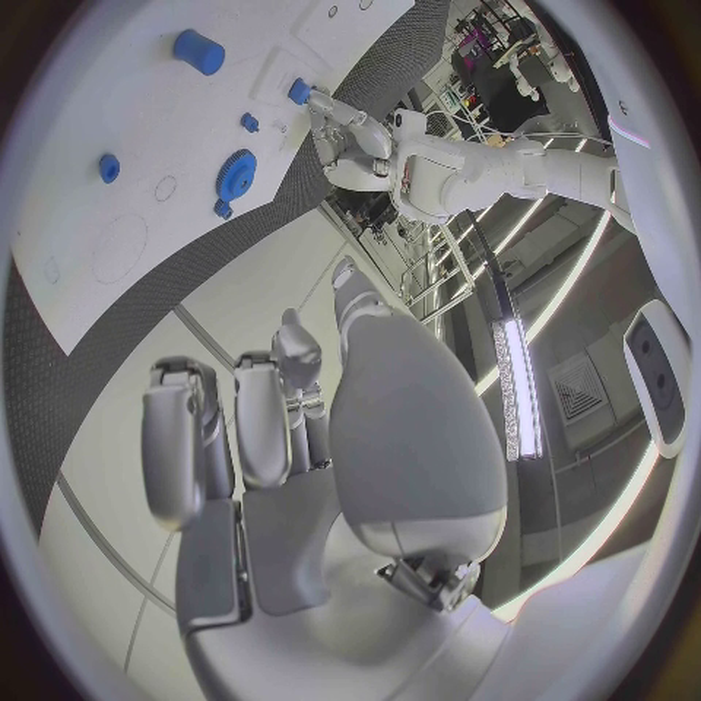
the gear at (x=232, y=177) distance from lens (millimetres): 185
the point at (x=202, y=231) depth estimate (millimetres): 222
estimated depth of the point at (x=184, y=289) (millimetres): 280
the point at (x=260, y=228) camera range (millimetres): 430
distance to the point at (x=249, y=199) minus distance to the point at (x=243, y=155) (millimetres): 102
